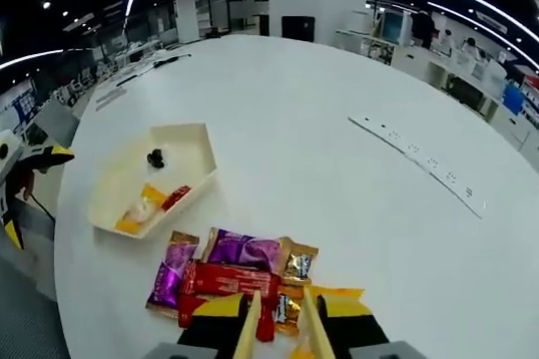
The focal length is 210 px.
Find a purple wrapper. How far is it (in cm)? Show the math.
Pixel: (234, 249)
Edge pixels: (242, 265), (246, 235)
Apparent size = √((246 − 242)² + (265 − 235)²) = 30 px
Physical size ≈ 2.8 cm
Distance = focal length × physical size ÷ apparent size = 210 × 2.8 ÷ 30 = 19.6 cm
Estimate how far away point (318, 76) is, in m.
0.511
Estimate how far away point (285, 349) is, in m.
0.146
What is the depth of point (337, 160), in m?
0.285
